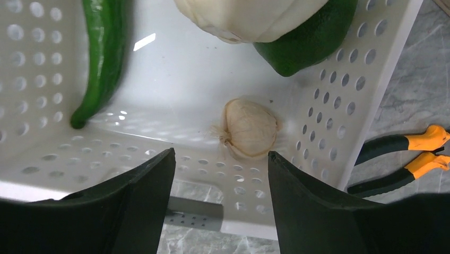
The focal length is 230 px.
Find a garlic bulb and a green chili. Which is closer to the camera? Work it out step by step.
Garlic bulb: pixel (249, 128), depth ≈ 19.9 cm
Green chili: pixel (101, 53), depth ≈ 16.1 cm
Depths: 16.1 < 19.9
Closer to the camera: green chili
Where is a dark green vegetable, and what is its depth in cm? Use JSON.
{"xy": [310, 45], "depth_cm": 13.6}
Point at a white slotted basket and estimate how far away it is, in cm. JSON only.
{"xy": [329, 106], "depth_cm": 16.0}
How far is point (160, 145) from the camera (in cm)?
20.3
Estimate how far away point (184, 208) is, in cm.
14.1
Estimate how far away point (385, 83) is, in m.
0.117
